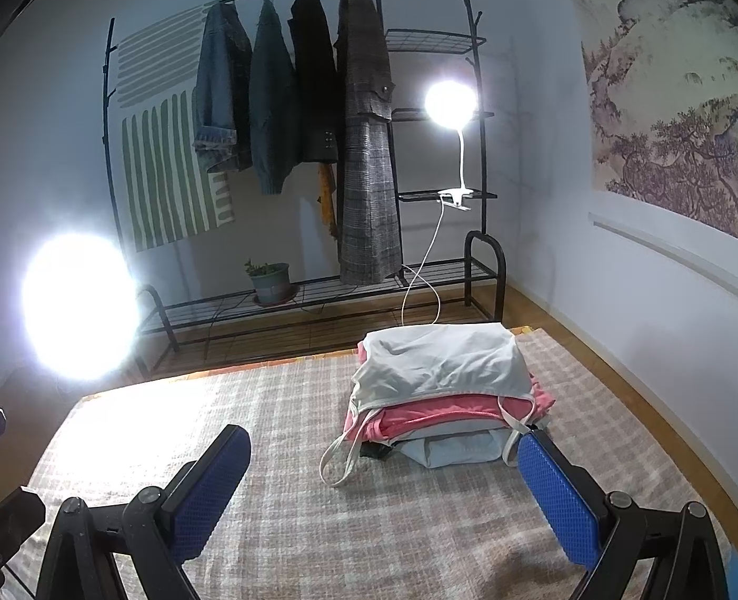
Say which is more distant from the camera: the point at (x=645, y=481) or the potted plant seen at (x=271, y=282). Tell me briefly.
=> Probably the potted plant seen at (x=271, y=282).
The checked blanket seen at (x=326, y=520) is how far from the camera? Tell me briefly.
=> Close to 30.6 cm.
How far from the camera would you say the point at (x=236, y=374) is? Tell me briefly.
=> Approximately 60.5 cm.
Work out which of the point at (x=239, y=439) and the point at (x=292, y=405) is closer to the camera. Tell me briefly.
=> Looks like the point at (x=239, y=439).
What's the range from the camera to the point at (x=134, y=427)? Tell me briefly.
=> Roughly 46.9 cm from the viewpoint.
